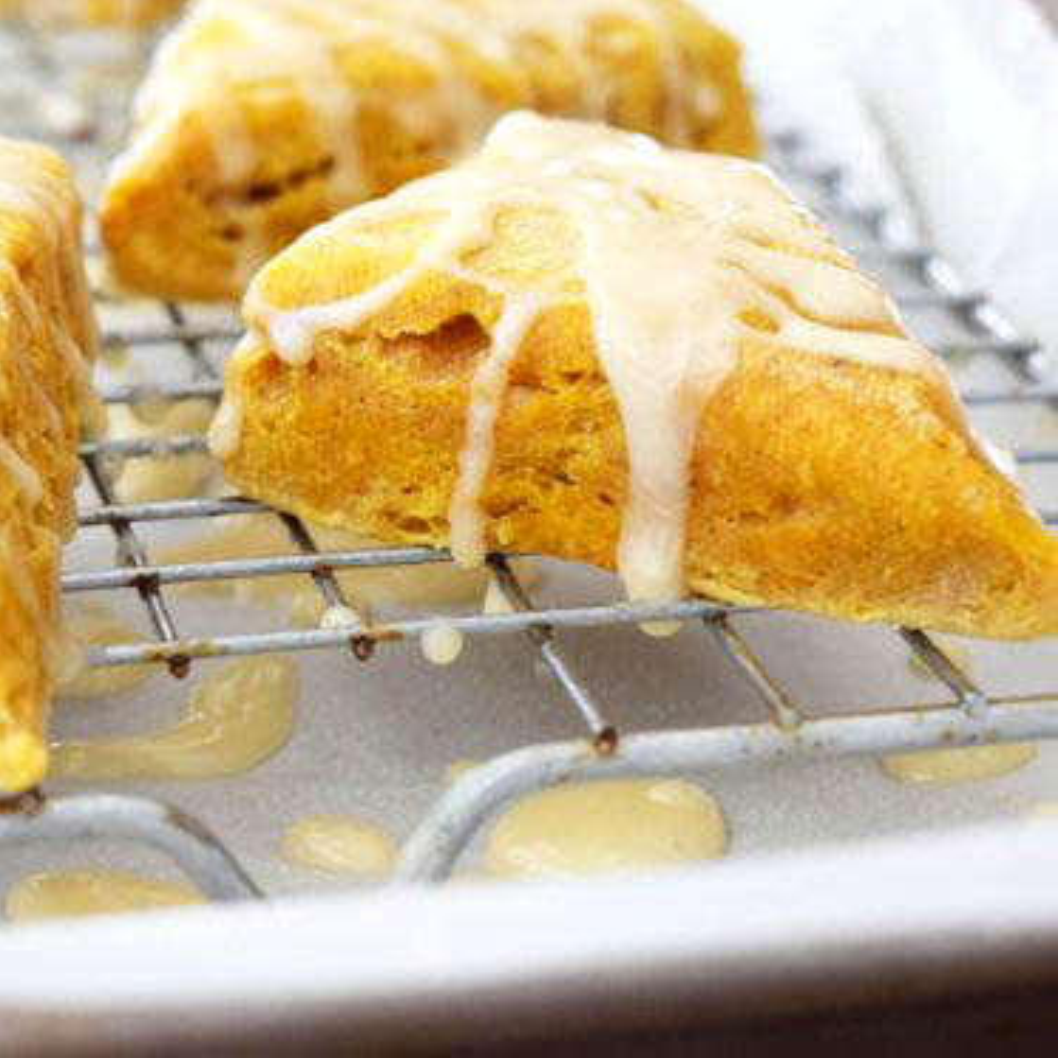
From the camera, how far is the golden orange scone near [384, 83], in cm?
49.0 cm

